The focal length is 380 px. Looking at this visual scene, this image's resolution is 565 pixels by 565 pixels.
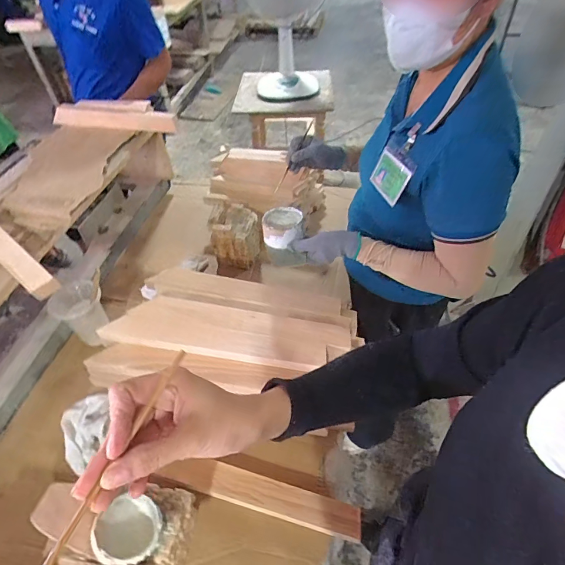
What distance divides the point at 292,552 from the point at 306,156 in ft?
2.621

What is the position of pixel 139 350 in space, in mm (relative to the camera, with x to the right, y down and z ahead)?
(-274, 131, 724)

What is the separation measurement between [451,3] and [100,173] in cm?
87.3

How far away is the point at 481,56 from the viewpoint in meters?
0.624

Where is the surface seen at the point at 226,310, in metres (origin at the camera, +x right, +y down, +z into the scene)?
(-0.111, 0.055, 0.743)

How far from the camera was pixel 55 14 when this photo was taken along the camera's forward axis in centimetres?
110.9

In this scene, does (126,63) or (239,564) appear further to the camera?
(126,63)

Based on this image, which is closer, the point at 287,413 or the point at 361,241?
the point at 287,413

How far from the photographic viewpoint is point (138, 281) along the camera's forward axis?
1.068 metres

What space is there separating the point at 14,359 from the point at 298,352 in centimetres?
66.1

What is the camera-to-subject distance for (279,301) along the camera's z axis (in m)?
0.795

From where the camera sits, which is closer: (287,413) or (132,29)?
(287,413)

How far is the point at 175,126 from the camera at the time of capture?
3.615ft

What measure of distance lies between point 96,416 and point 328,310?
20.23 inches

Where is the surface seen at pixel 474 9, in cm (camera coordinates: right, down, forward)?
(29.7, -42.3, 58.5)

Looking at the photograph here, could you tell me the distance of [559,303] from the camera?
249 mm

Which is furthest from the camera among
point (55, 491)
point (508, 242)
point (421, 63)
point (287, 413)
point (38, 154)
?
point (508, 242)

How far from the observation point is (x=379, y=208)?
72.3 centimetres

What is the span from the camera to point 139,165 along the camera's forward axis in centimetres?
124.6

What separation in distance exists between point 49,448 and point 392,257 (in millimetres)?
779

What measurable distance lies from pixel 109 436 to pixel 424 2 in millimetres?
681

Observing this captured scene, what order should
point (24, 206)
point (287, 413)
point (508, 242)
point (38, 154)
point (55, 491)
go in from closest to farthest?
point (287, 413), point (55, 491), point (24, 206), point (38, 154), point (508, 242)

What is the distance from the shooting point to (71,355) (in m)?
0.912
